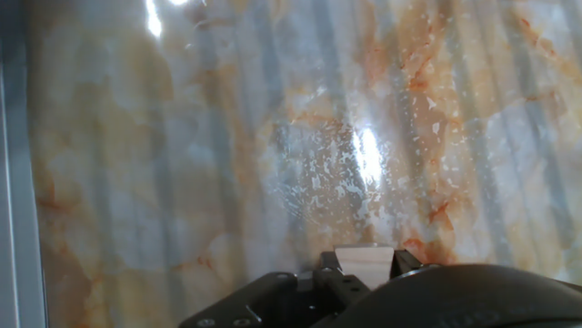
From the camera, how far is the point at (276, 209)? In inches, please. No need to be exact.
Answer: 11in
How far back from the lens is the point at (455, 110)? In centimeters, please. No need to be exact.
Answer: 30cm
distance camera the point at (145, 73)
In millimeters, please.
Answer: 306mm
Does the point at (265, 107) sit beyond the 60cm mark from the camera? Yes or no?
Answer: no
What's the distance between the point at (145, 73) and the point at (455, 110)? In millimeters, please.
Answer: 228mm
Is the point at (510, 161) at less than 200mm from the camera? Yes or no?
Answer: no
